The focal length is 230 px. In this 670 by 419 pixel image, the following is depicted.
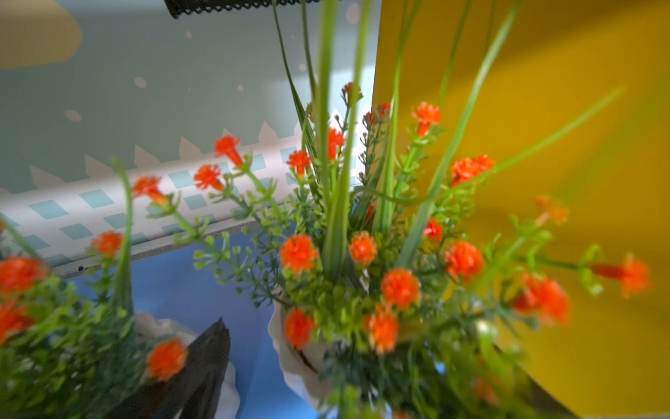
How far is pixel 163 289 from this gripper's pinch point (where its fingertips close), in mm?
198

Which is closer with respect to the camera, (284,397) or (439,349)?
(439,349)

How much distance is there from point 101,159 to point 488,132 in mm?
454

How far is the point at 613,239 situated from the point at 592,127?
0.032m

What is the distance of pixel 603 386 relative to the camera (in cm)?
8.0

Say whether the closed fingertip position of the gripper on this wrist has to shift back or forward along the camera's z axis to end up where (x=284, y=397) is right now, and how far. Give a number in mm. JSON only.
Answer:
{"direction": "forward", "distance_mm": 69}

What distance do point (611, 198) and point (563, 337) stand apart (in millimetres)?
54

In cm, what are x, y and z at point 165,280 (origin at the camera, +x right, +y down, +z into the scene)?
(-16.0, 6.7, 21.7)

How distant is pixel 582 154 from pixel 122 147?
17.92 inches

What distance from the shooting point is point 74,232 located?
379 mm

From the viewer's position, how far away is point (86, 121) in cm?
29.2

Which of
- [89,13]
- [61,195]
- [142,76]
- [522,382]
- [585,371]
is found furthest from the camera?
[61,195]

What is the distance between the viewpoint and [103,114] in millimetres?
293

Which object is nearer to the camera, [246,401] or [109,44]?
[246,401]

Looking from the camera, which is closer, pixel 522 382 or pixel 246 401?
pixel 522 382

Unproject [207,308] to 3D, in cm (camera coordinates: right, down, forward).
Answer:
(-11.3, 8.5, 20.2)

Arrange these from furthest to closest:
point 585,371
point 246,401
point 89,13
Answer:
point 89,13 → point 246,401 → point 585,371

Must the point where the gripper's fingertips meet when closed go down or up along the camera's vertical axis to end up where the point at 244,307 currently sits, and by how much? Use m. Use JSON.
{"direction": "down", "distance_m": 0.034}

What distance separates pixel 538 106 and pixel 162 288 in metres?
0.283

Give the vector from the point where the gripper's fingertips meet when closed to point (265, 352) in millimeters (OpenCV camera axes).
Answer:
(-56, 58, 86)

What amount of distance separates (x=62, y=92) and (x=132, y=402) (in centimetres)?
37.3

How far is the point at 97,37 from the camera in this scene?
0.250 m

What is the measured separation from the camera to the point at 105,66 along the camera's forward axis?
267 millimetres

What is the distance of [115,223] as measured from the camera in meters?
0.393

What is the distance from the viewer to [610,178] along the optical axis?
0.221ft

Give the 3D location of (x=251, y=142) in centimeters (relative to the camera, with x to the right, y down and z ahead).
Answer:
(-14.2, -9.4, 38.6)

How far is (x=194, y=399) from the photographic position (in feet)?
0.269
